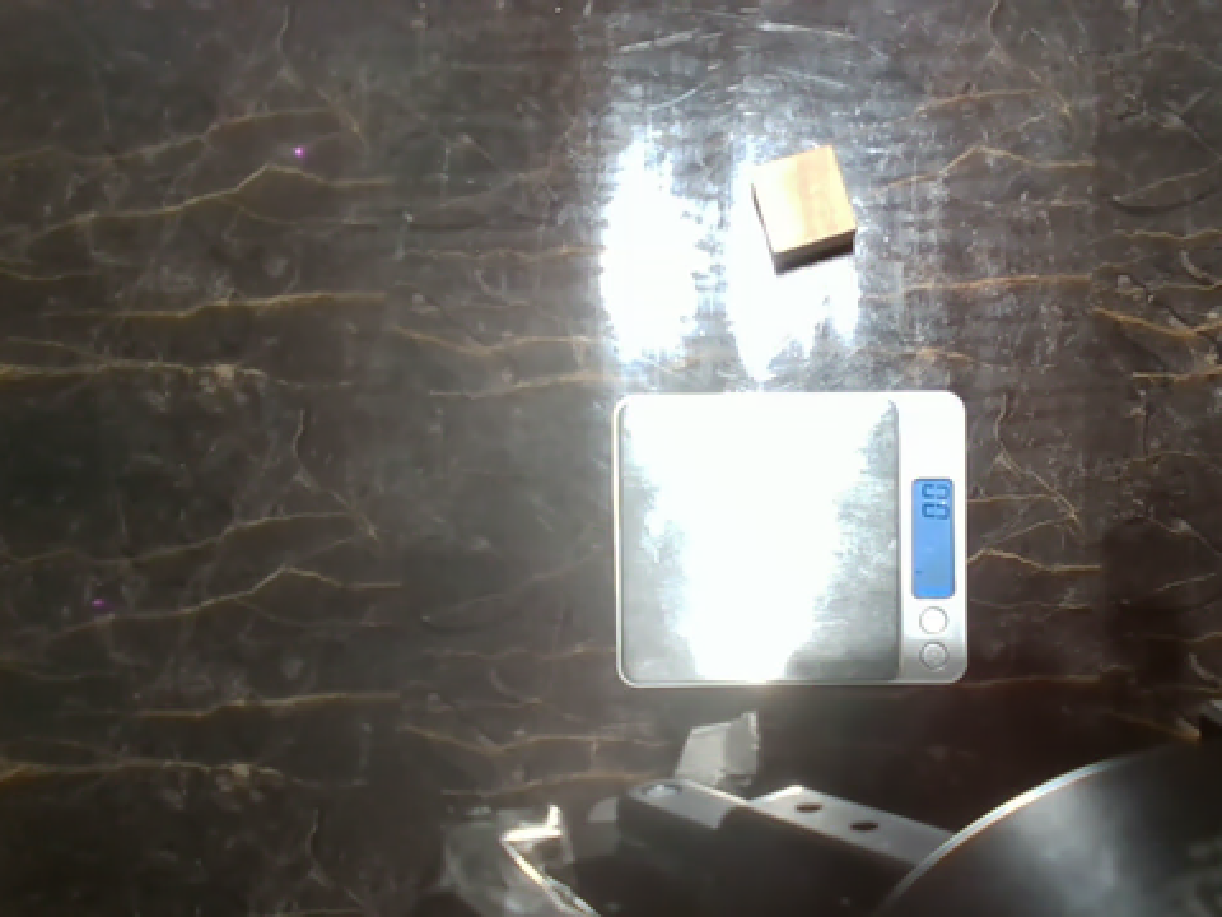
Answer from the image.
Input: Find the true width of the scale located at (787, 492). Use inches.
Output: 5.0 in
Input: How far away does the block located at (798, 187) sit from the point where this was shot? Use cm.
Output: 39.4 cm.
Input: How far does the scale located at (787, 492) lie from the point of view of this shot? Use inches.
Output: Looks like 16.5 in.
